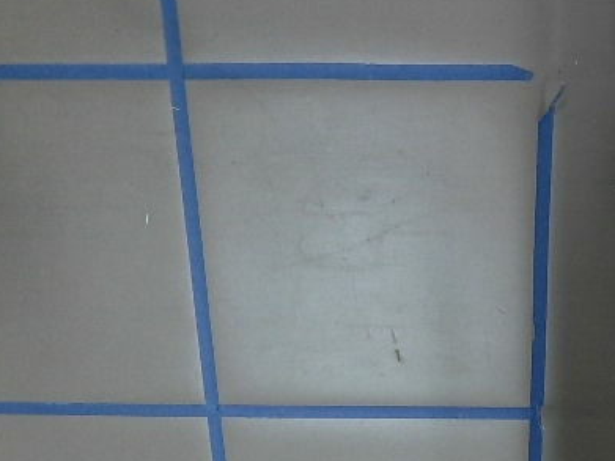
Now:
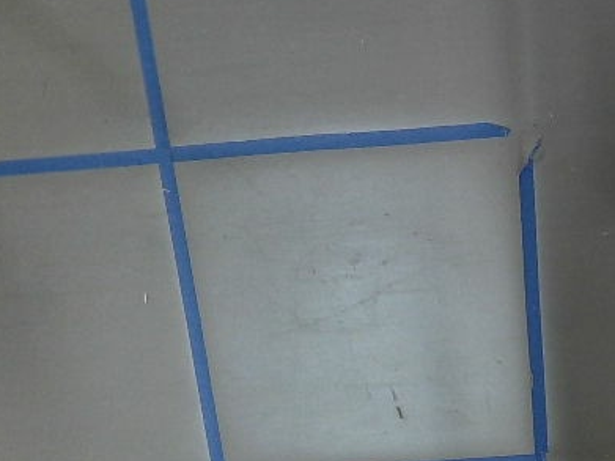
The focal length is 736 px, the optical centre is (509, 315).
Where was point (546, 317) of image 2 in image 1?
[553, 269]
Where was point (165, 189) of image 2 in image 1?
[175, 107]
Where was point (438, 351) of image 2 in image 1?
[441, 296]
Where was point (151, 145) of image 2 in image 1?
[163, 60]
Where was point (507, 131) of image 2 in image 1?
[530, 75]
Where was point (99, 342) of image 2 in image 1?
[97, 260]
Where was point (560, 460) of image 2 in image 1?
[555, 415]
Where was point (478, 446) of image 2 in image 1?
[474, 394]
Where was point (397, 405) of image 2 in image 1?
[396, 347]
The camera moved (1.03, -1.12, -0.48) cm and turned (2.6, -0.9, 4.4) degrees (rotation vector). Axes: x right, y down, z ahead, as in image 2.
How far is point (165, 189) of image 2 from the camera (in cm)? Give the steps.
Match in image 1: (175, 107)
Lens distortion: small
Without the rotation = (175, 107) rotated by (-2.6, 0.9, -4.4) degrees = (179, 169)
Disparity in y = 169 - 189 = -20 px
Pixels from centre = 169 - 315 = -146 px
Depth = (focal length * move down - pixels from centre * move ahead) / disparity = (736 * (-1.12) - (-146) * (-0.48)) / (-20) = (-824.32 - 70.08) / (-20) = -894.4 / (-20) = 44.7 cm
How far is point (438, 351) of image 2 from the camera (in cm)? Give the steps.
Match in image 1: (441, 296)
Lens distortion: small
Without the rotation = (441, 296) rotated by (-2.6, 0.9, -4.4) degrees = (453, 334)
Disparity in y = 334 - 351 = -17 px
Pixels from centre = 334 - 315 = 19 px
Depth = (focal length * move down - pixels from centre * move ahead) / disparity = (736 * (-1.12) - 19 * (-0.48)) / (-17) = (-824.32 - (-9.12)) / (-17) = -815.2 / (-17) = 48.0 cm
